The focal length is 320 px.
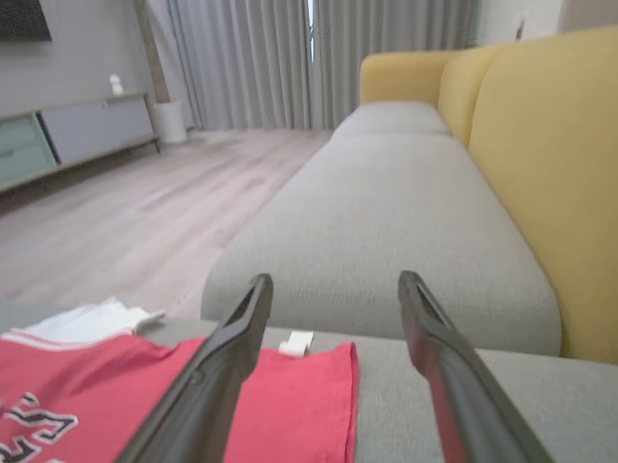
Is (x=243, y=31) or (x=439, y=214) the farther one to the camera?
(x=243, y=31)

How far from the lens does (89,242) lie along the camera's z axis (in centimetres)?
142.1

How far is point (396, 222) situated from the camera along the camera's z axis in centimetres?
56.2

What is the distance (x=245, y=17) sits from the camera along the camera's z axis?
3252 mm

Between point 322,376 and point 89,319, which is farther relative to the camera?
point 89,319

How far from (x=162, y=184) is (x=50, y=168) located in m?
0.645

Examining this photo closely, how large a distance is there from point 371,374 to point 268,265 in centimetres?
26.8

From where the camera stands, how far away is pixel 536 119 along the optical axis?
624 mm

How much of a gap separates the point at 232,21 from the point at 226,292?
11.773ft

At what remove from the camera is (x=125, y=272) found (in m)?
1.182

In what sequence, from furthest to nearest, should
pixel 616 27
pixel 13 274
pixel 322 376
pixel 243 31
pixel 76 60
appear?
pixel 243 31
pixel 76 60
pixel 13 274
pixel 616 27
pixel 322 376

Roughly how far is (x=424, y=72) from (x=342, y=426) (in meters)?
2.516

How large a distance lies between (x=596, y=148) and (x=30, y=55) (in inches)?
118.50

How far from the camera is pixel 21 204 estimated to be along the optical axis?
6.441ft

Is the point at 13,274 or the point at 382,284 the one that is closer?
the point at 382,284

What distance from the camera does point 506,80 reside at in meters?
0.876

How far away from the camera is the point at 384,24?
296.2cm

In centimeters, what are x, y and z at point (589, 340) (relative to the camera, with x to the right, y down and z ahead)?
(37.5, 14.4, 37.8)

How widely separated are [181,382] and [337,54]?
11.715 ft

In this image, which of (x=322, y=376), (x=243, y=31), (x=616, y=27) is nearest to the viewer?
(x=322, y=376)

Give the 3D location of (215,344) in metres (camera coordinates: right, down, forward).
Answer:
(-0.023, 0.028, 0.077)

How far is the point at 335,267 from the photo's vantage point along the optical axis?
1.578 feet

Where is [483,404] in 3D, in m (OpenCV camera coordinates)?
(0.036, 0.036, 0.060)
